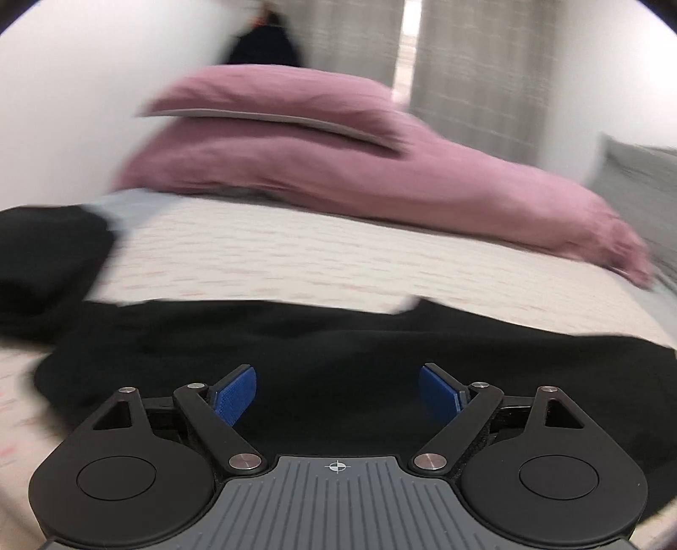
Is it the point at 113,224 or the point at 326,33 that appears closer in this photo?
the point at 113,224

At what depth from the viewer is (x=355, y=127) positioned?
2.008 feet

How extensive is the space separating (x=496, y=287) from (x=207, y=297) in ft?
1.406

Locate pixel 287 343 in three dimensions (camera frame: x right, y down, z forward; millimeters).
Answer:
(-47, 47, 279)

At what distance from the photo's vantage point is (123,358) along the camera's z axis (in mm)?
218

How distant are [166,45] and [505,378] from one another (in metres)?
1.938

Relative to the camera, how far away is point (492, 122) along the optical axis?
1.953 m

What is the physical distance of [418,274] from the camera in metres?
0.472

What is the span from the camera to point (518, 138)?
198.1 centimetres

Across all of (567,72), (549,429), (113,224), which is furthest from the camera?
(567,72)

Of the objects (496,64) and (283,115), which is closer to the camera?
(283,115)

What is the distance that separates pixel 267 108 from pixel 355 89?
0.669 feet

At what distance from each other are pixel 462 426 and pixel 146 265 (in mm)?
419

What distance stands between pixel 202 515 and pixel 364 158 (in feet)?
2.206

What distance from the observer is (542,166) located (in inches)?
78.24

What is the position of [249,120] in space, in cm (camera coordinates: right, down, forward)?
(-20.5, -38.3, 61.6)

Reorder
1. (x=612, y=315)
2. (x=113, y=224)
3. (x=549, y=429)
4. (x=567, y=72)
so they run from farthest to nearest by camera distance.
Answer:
(x=567, y=72), (x=612, y=315), (x=113, y=224), (x=549, y=429)

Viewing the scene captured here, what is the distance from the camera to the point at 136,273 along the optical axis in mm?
346

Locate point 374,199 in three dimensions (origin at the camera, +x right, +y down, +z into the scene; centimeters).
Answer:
(7.0, -19.0, 63.3)

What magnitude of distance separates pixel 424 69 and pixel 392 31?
0.378 m

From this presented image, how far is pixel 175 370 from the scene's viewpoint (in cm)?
22.2

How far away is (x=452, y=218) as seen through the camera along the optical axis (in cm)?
66.3
